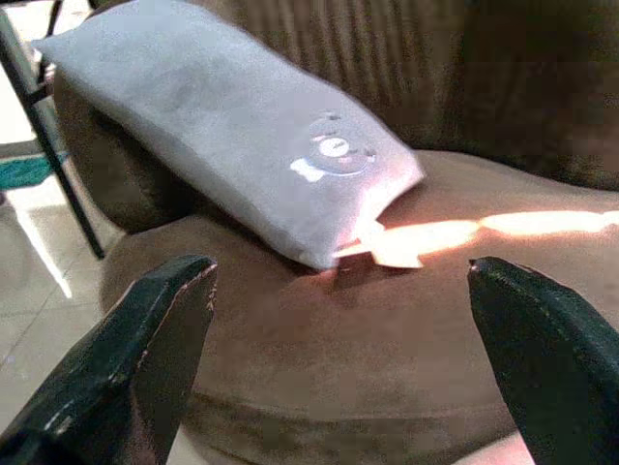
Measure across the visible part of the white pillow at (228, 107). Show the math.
Physical span ~ 18.4 cm
Endpoints: (177, 175), (271, 52)
Apparent span = sqrt((271 - 177)**2 + (175 - 52)**2) = 155 px
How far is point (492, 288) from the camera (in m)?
0.09
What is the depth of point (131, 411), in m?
0.06
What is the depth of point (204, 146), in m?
0.41
